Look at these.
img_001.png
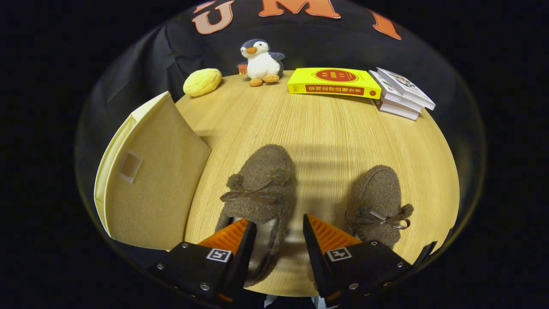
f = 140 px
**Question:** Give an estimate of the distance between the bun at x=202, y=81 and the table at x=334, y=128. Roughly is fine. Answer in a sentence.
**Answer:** In the real scene, the bun at x=202, y=81 and the table at x=334, y=128 are separated by 514 mm, point to point.

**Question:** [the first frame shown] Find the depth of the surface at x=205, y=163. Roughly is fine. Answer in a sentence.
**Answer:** The surface at x=205, y=163 appears at a camera distance of 275 mm.

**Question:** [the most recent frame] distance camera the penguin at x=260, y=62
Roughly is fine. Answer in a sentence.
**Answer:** The penguin at x=260, y=62 has a depth from the camera of 366 mm.

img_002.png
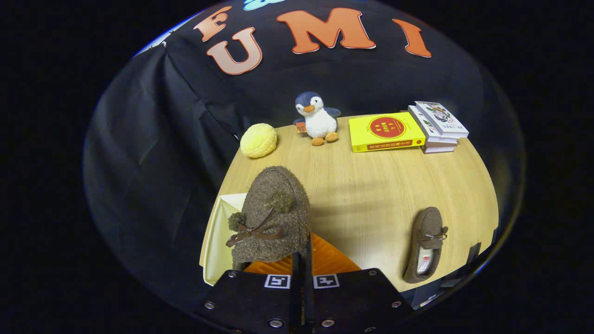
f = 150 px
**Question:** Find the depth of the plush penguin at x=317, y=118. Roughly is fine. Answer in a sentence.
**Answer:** Relative to the camera, the plush penguin at x=317, y=118 sits at a depth of 525 mm.

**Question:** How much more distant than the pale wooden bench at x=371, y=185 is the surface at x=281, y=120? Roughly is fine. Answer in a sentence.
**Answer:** Taking the pale wooden bench at x=371, y=185 as the reference, the surface at x=281, y=120 is farther away by 445 mm.

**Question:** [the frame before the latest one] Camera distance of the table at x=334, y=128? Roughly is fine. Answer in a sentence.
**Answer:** The distance from the camera to the table at x=334, y=128 comes out to 274 mm.

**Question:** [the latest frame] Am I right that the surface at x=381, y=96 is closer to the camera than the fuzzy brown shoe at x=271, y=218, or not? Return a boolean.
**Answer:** False

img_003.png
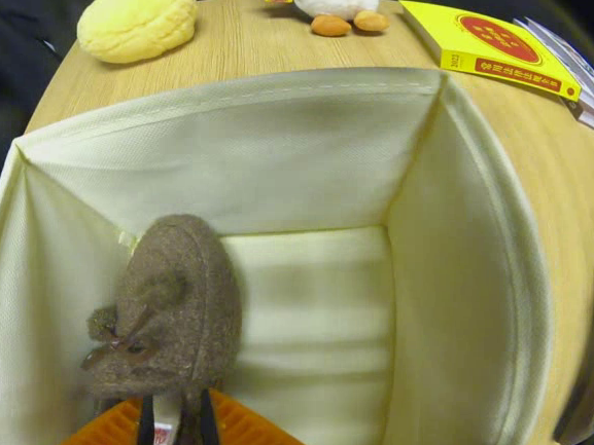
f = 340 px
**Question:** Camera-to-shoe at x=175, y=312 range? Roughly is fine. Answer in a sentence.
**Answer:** The estimated depth of the shoe at x=175, y=312 from the camera is 160 mm.

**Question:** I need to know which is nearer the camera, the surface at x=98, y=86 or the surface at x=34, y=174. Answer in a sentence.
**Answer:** The nearer to the camera, of the surface at x=98, y=86 and the surface at x=34, y=174, is the surface at x=34, y=174.

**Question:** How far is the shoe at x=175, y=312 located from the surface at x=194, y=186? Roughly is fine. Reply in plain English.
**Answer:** Straight-line distance, the shoe at x=175, y=312 to the surface at x=194, y=186: 78 mm.

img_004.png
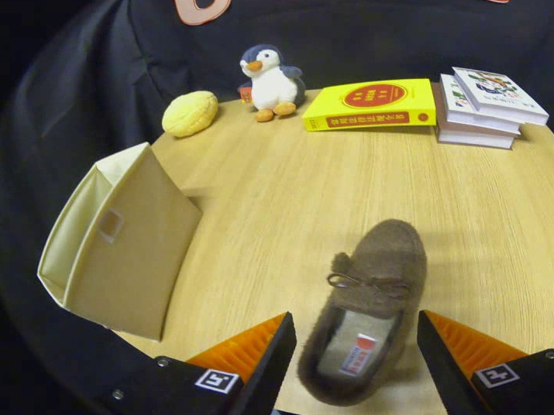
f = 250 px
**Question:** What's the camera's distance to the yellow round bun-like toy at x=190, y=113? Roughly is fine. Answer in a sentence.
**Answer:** The yellow round bun-like toy at x=190, y=113 sits 636 mm from the camera.

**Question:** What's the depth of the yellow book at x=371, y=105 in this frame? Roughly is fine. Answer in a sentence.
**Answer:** The yellow book at x=371, y=105 is at a depth of 423 mm.

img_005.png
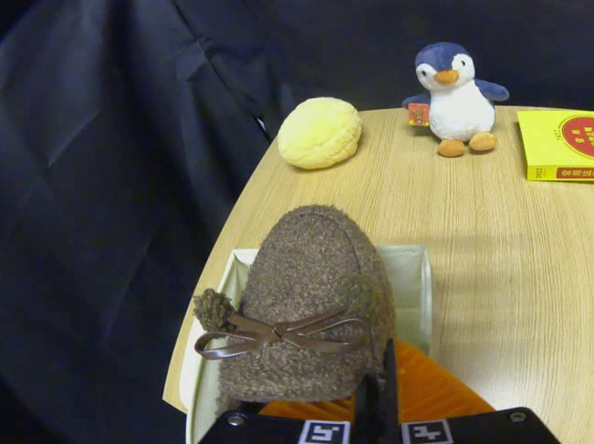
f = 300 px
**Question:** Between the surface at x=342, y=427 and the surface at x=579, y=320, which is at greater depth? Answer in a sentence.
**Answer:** Of the surface at x=342, y=427 and the surface at x=579, y=320, the one sitting further away is the surface at x=579, y=320.

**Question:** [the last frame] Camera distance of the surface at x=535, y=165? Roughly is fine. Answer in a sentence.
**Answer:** The surface at x=535, y=165 is at a depth of 340 mm.

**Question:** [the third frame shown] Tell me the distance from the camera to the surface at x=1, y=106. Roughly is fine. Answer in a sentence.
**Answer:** The depth of the surface at x=1, y=106 is 582 mm.

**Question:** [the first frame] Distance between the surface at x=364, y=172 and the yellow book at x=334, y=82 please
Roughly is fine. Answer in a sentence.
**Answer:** Measured point to point, the surface at x=364, y=172 and the yellow book at x=334, y=82 are 273 mm apart.

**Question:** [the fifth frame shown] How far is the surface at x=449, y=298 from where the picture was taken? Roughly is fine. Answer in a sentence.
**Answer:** The estimated depth of the surface at x=449, y=298 from the camera is 335 mm.

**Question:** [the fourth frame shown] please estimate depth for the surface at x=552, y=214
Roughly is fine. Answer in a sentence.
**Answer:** The picture puts the surface at x=552, y=214 at a depth of 195 mm.

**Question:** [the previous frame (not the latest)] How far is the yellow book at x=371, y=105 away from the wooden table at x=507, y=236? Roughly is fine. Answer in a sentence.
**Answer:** The 3D distance between the yellow book at x=371, y=105 and the wooden table at x=507, y=236 comes to 355 mm.

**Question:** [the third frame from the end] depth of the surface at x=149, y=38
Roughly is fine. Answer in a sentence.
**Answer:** The distance from the camera to the surface at x=149, y=38 is 337 mm.

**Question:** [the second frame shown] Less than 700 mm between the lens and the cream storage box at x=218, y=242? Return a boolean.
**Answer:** True

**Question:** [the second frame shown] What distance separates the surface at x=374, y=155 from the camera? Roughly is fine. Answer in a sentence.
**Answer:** The distance from the camera to the surface at x=374, y=155 comes out to 470 mm.

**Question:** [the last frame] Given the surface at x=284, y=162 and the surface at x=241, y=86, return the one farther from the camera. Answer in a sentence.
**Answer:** Depth comparison of the surface at x=284, y=162 and the surface at x=241, y=86: the farther is the surface at x=241, y=86.

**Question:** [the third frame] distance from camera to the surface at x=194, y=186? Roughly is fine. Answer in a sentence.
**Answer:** The range from the camera to the surface at x=194, y=186 is 176 mm.

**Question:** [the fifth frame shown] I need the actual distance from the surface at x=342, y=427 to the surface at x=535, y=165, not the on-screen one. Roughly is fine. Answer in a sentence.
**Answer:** The segment joining the surface at x=342, y=427 and the surface at x=535, y=165 has a length of 473 mm.

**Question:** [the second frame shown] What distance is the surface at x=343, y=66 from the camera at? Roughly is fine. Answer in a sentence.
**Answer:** The camera sees the surface at x=343, y=66 at a depth of 473 mm.

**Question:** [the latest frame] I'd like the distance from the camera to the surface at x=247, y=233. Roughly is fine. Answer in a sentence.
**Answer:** The range from the camera to the surface at x=247, y=233 is 586 mm.

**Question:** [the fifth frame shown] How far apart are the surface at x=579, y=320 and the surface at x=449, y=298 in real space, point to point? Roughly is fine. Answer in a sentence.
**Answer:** The estimated distance from the surface at x=449, y=298 to the surface at x=579, y=320 is 184 mm.

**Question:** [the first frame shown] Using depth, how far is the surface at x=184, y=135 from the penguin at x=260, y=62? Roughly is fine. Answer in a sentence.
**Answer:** The 3D distance between the surface at x=184, y=135 and the penguin at x=260, y=62 comes to 385 mm.

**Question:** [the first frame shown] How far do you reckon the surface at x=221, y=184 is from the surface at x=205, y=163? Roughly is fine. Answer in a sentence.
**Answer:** Measured in 3D, the distance from the surface at x=221, y=184 to the surface at x=205, y=163 is 71 mm.

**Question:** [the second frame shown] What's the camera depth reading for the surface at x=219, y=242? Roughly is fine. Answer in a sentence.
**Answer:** The z-distance from the camera to the surface at x=219, y=242 is 287 mm.

